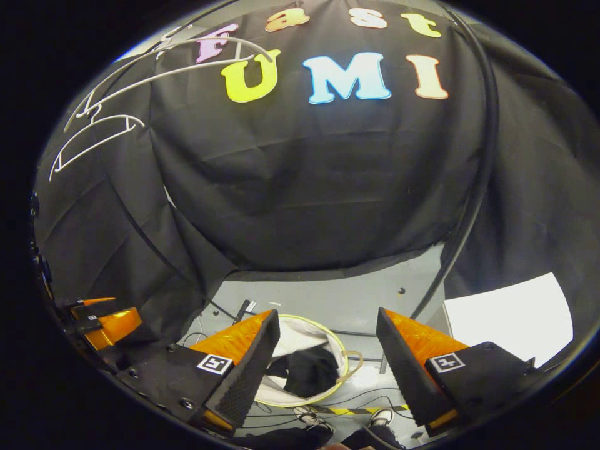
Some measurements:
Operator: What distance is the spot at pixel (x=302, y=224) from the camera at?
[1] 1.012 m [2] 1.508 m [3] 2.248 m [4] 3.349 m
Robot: 1
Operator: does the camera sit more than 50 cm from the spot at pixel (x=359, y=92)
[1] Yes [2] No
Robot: 1
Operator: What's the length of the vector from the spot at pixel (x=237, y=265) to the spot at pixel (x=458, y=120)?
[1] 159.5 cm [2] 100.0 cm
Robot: 1
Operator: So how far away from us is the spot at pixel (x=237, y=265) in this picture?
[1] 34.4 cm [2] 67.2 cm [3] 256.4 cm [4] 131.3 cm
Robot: 4
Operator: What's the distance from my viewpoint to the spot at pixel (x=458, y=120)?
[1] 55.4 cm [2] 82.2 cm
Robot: 1
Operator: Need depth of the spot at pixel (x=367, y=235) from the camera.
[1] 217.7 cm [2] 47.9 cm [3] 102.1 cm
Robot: 3
